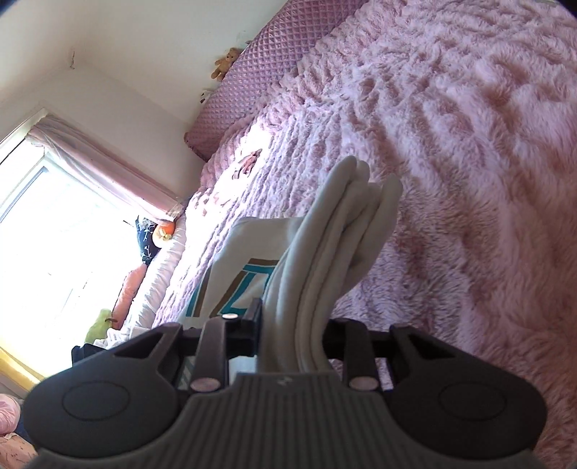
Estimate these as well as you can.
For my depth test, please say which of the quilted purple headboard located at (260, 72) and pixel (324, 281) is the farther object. The quilted purple headboard located at (260, 72)
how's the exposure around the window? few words Overexposed, blown out to white
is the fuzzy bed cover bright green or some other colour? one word Purple
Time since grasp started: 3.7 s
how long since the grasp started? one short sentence The grasp started 3.7 s ago.
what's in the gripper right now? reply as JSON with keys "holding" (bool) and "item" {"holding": true, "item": "grey fabric with dark teal stripes"}
